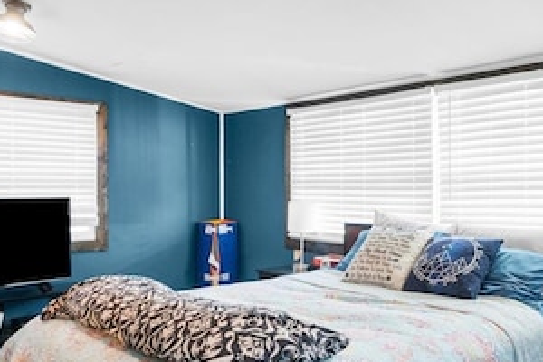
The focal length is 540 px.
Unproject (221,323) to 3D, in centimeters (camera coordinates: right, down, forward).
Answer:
(-14, 42, 163)

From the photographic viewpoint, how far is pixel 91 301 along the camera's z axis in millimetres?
2227

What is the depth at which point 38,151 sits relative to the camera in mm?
4696

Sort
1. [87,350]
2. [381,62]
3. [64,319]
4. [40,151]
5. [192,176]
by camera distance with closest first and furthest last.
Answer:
1. [87,350]
2. [64,319]
3. [381,62]
4. [40,151]
5. [192,176]

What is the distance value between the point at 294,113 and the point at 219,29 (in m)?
1.62

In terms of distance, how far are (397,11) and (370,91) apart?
4.88 ft

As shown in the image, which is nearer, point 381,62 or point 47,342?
point 47,342

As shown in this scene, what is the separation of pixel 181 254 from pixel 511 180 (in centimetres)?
332

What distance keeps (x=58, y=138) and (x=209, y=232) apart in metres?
1.50

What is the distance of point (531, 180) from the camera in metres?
3.18

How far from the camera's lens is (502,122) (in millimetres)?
3367

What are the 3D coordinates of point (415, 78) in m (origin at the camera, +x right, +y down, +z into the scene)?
(1.08, -0.75, 3.92)

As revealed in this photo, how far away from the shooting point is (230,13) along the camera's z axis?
3.20 meters

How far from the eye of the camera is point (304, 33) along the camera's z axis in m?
3.33

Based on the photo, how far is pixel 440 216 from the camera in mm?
3742

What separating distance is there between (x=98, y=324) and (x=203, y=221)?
3.49 meters

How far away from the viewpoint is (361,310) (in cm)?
243

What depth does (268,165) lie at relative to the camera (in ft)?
17.2

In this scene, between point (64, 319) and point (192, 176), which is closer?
point (64, 319)

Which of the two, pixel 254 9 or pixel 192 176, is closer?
pixel 254 9

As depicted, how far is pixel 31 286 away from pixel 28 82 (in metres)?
1.60

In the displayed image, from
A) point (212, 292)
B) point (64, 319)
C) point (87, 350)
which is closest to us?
point (87, 350)

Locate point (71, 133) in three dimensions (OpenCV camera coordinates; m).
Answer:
(-1.61, -0.38, 4.84)
